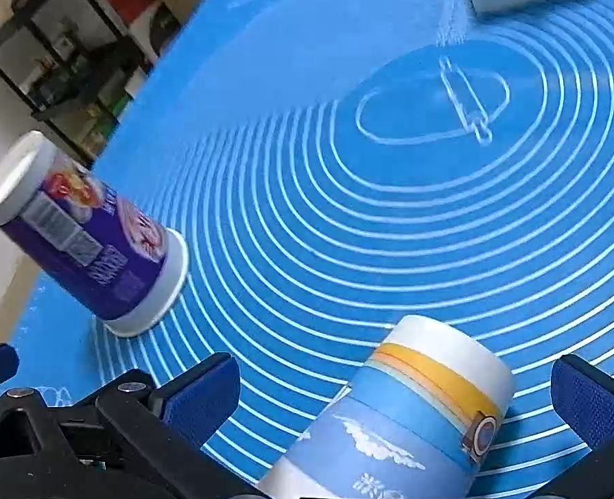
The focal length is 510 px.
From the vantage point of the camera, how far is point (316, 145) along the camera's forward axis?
0.33 m

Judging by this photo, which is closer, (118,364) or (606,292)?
(606,292)

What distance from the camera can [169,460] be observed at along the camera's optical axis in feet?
0.23

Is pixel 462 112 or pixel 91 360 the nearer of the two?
pixel 462 112

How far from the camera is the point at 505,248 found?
0.734 feet

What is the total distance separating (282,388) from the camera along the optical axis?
24.5 cm

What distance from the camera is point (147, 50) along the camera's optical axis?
1.19 meters

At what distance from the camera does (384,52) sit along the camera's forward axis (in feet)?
1.15

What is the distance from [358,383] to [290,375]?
0.280ft

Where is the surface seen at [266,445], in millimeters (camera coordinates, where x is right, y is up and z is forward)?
(-22, -93, 232)

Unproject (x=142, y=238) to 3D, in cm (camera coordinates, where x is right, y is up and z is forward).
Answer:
(-10.1, 0.6, 30.1)

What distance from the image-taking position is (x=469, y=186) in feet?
0.83

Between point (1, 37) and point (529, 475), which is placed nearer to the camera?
point (529, 475)

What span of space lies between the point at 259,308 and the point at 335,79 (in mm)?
182

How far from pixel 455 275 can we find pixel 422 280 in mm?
16

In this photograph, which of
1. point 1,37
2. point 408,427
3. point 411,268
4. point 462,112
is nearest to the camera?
point 408,427

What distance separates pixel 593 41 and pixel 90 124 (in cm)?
134.9

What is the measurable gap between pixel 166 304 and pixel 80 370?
91mm

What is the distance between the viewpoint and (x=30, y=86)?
119.9 cm

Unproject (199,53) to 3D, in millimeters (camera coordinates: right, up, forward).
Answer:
(-119, 202, 505)

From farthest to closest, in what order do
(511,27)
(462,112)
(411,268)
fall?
(511,27)
(462,112)
(411,268)

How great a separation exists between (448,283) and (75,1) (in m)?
1.21

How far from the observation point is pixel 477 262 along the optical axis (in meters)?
0.23
